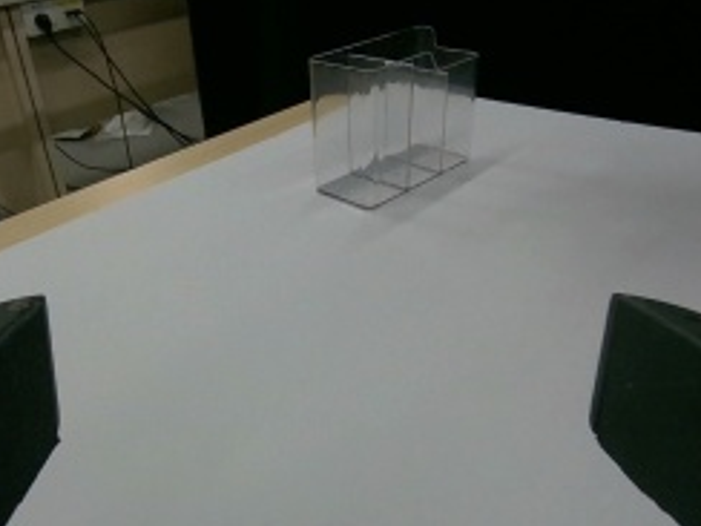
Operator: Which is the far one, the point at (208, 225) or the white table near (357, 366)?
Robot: the point at (208, 225)
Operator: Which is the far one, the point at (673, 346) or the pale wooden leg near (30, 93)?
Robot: the pale wooden leg near (30, 93)
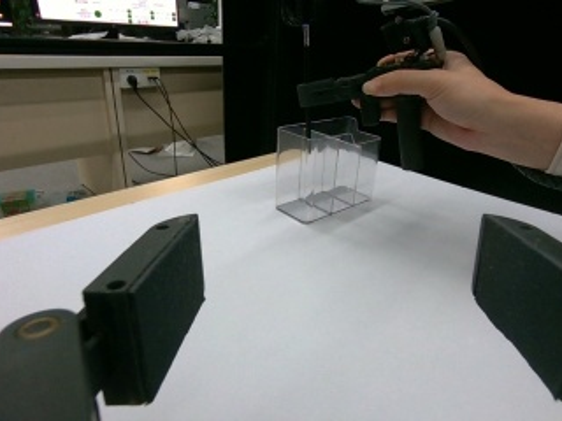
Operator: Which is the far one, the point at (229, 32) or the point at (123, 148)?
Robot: the point at (123, 148)
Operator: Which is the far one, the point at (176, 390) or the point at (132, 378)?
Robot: the point at (176, 390)
